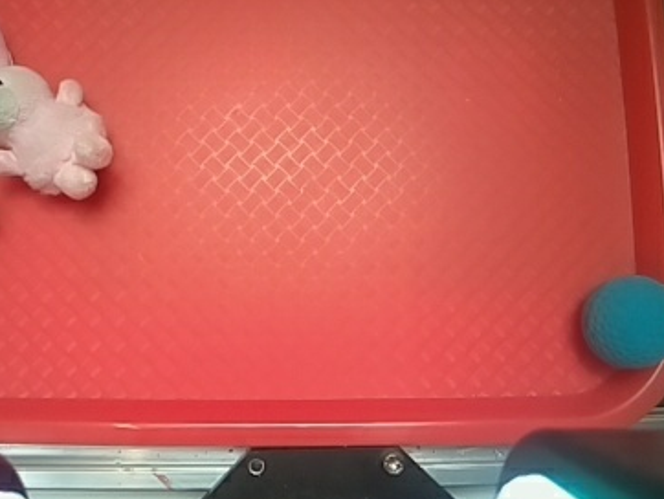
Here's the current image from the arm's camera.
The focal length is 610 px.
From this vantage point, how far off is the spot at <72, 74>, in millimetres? 283 millimeters.
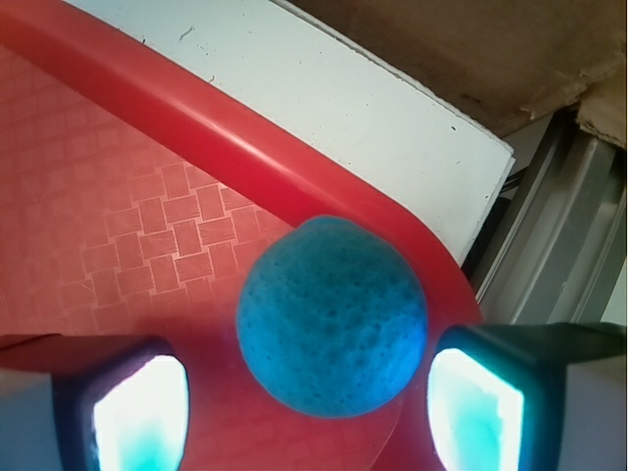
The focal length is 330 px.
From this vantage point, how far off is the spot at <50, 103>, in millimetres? 91 millimeters.
